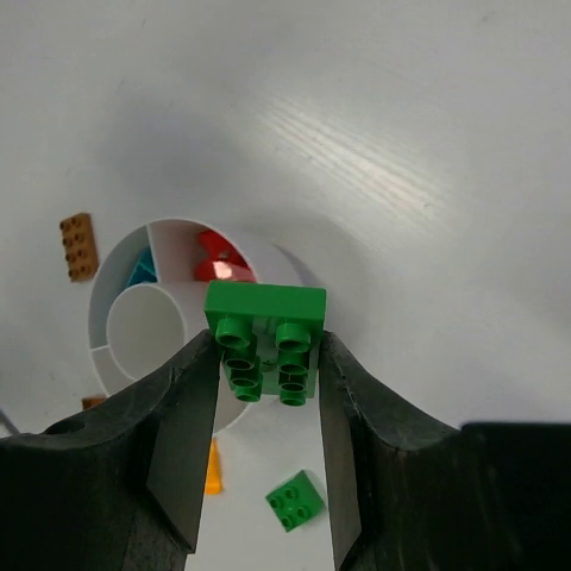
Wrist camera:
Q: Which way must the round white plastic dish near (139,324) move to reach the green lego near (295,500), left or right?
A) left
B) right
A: B)
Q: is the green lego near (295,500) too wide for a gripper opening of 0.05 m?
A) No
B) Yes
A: A)
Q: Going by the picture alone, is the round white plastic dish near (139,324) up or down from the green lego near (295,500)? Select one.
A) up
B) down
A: A)
